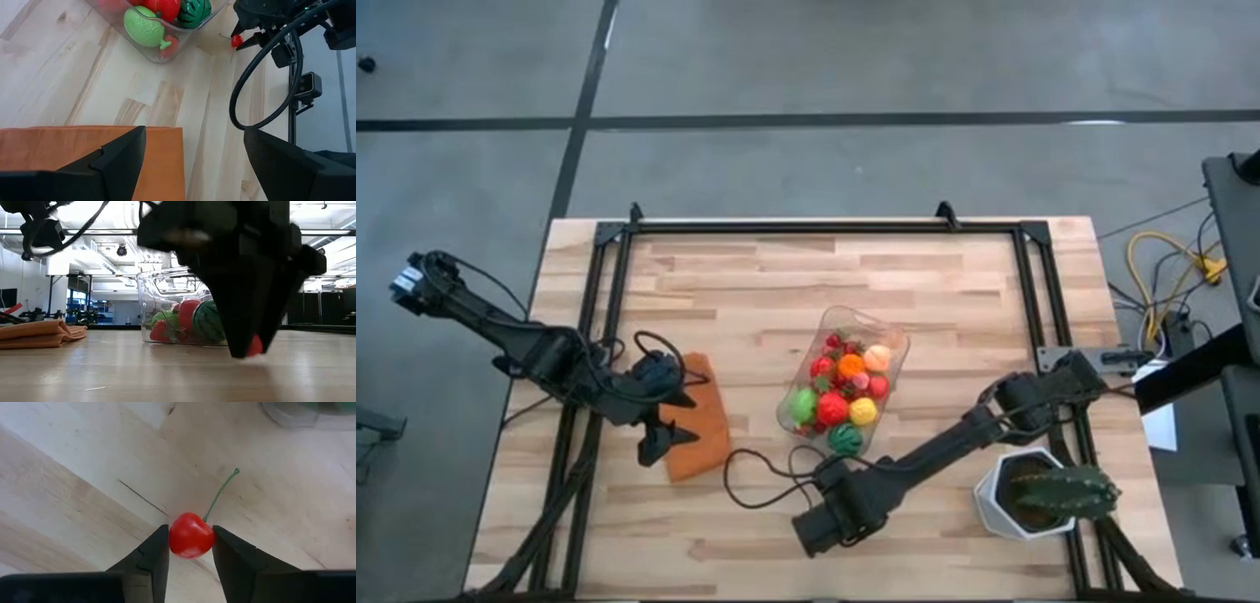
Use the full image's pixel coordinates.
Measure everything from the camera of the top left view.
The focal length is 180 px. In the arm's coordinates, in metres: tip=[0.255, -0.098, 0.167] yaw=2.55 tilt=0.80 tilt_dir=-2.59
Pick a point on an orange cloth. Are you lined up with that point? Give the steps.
Orange cloth: pixel (83, 142)
Going straight down, the gripper lands at: (141, 155)
Offset right in the image ≈ -0.076 m
Offset up in the image ≈ 0.013 m
Image right, in the arm's axes = (cos(yaw), sin(yaw)) = (cos(2.55), sin(2.55)) = (-0.830, 0.558)
Image up, in the arm's axes = (-sin(yaw), cos(yaw)) = (-0.558, -0.830)
Move = offset right · image right + offset up · image up = -0.076 · (-0.830, 0.558) + 0.013 · (-0.558, -0.830) = (0.056, -0.053) m
Target = tip + move = (0.255, -0.098) + (0.056, -0.053) = (0.311, -0.151) m
Length of the move = √(0.056² + (-0.053)²) = 0.077 m
Lined up (within 0.02 m)? 0.077 ≥ 0.02, so no
